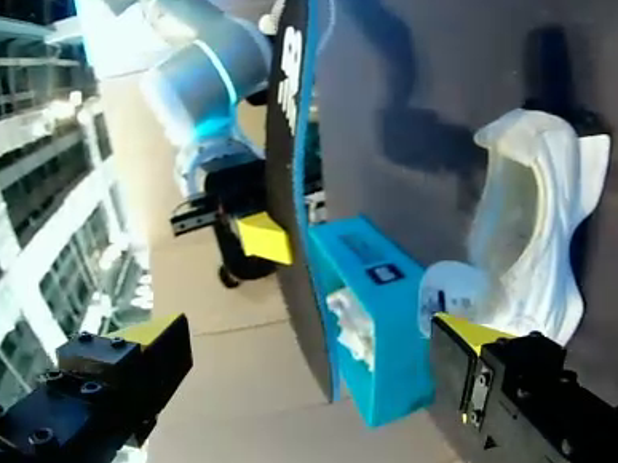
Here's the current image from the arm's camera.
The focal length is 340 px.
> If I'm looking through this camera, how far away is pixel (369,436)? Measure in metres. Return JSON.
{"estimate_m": 1.667}
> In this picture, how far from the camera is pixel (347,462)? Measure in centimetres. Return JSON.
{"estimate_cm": 152.9}
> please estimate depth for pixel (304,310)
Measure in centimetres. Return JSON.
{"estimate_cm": 20.3}
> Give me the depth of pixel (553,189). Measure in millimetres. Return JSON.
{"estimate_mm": 200}
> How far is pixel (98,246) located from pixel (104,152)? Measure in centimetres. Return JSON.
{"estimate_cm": 201.4}
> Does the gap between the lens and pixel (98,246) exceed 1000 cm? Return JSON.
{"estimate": false}
